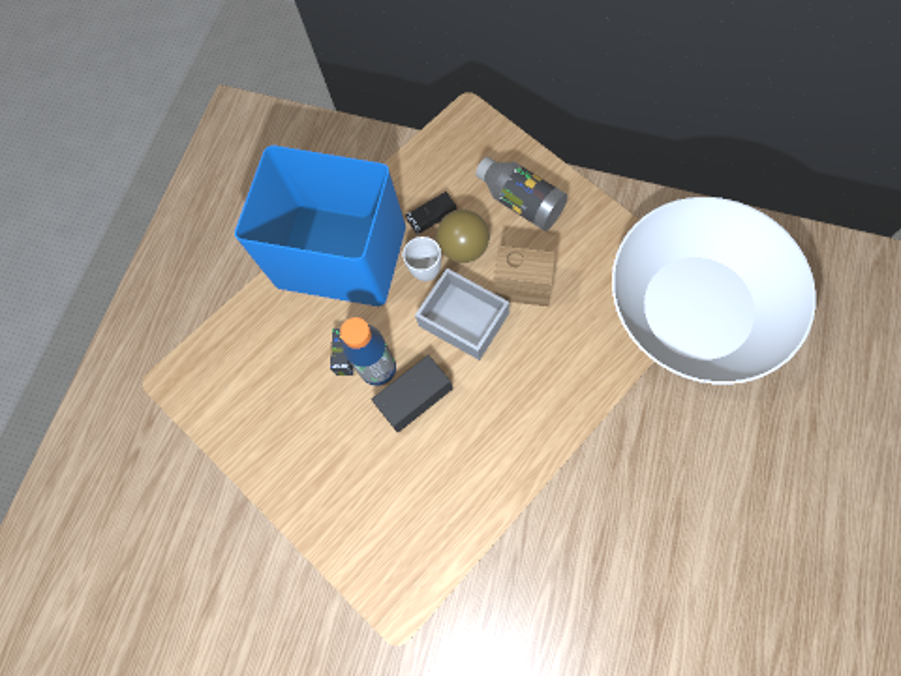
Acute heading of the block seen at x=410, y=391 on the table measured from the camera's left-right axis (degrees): 38
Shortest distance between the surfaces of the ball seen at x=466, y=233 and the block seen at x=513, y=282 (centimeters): 2.3
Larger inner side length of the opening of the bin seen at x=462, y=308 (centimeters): 8.1
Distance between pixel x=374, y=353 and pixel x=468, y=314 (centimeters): 15.6
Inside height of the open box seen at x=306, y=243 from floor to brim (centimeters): 13.1
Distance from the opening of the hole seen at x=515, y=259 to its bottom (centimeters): 0.7
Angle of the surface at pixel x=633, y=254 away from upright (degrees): 34
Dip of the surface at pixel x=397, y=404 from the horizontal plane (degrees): 1
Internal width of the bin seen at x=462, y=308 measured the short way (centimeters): 6.4
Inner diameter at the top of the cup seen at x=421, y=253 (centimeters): 4.2
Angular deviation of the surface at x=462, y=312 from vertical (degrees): 90
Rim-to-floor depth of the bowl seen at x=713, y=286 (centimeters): 6.6
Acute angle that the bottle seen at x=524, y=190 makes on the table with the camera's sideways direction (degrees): 37
